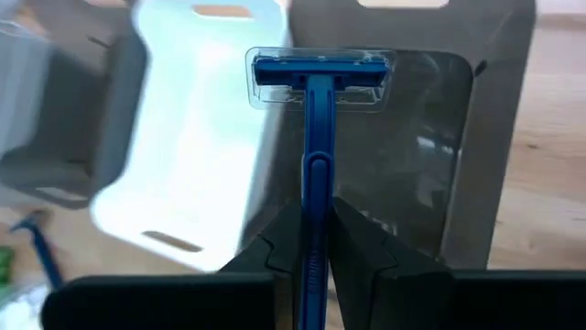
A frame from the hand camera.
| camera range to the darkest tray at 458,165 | 23cm |
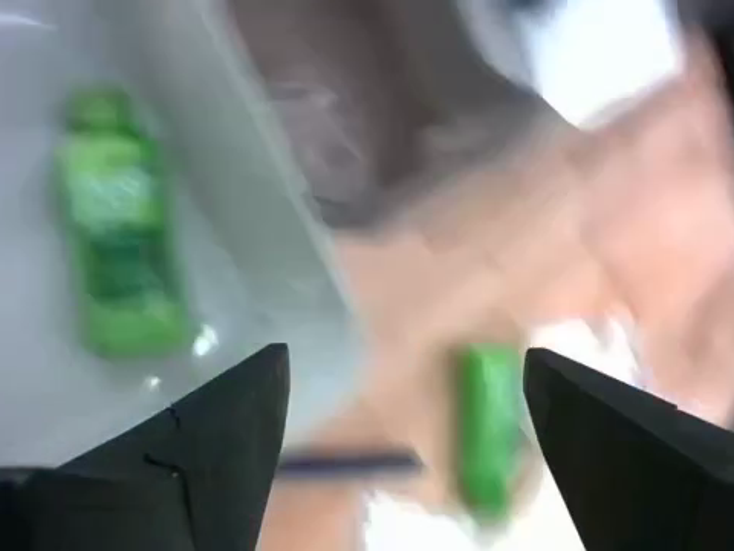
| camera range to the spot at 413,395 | 28cm |
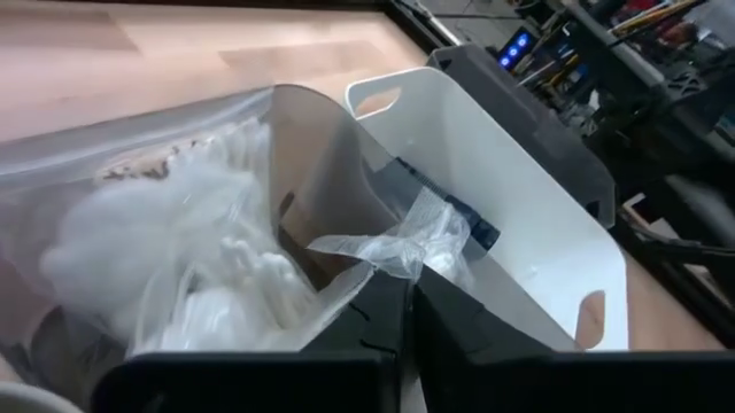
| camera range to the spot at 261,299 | 12cm |
